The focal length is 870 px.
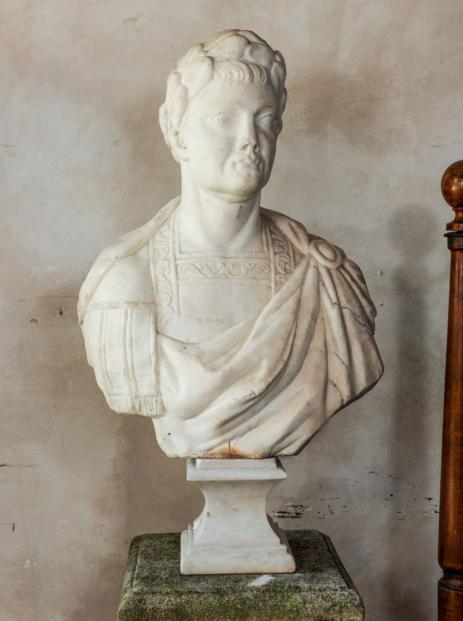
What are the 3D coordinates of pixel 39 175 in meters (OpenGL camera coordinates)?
(-0.73, 0.52, -3.35)

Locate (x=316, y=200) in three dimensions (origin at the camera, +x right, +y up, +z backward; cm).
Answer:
(34, 44, -348)

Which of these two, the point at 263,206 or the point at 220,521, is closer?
the point at 220,521

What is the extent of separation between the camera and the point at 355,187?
137 inches

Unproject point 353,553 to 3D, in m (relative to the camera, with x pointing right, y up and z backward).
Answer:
(0.50, -0.99, -3.56)

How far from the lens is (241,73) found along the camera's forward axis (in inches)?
94.0

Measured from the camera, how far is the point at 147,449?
3.46 metres

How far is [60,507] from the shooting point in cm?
343

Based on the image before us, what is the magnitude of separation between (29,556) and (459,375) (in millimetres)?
1787

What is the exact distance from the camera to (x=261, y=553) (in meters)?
2.56

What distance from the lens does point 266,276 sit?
2.54 m

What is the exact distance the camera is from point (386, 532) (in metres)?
3.57

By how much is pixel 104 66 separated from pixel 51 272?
0.81m

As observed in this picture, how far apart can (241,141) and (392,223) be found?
128 centimetres

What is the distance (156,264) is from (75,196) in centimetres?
98

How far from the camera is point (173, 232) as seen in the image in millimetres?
2582

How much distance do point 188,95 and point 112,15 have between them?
42.2 inches

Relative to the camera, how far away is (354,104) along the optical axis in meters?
3.46

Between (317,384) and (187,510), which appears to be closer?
(317,384)

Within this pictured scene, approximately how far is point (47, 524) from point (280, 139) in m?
1.77

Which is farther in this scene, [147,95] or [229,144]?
[147,95]
